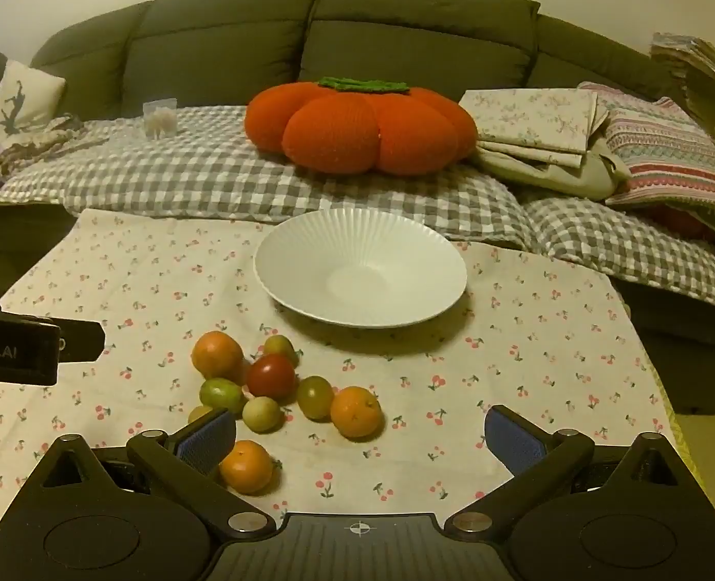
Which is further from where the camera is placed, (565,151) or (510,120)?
(510,120)

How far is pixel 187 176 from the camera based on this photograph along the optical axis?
510 millimetres

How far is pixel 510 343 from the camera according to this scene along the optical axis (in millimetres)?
356

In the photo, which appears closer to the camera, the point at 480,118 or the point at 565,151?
the point at 565,151

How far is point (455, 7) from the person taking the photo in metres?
0.774

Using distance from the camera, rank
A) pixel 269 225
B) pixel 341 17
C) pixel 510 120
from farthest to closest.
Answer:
pixel 341 17 > pixel 510 120 > pixel 269 225

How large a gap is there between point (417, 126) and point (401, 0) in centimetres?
64.7

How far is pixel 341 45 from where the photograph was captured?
85.9 centimetres

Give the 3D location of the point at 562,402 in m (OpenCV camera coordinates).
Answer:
(0.184, 0.098, 0.298)

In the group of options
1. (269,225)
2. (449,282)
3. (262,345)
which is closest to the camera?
(262,345)

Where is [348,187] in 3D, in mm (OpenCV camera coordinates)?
(-12, -141, 513)

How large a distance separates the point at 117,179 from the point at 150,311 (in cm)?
30.8

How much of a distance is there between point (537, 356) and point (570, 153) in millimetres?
411

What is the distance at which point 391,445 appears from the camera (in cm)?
26.0

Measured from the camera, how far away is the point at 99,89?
901mm

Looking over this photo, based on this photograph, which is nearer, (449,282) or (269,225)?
(449,282)

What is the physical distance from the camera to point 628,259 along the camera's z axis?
18.87 inches

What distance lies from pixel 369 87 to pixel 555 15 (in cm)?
86.1

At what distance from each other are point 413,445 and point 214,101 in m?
1.006

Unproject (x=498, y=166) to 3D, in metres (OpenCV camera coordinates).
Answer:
(0.246, -0.222, 0.618)

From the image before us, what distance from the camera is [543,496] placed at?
0.060 m

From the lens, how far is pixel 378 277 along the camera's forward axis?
42.1cm

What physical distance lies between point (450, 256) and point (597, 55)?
922 mm
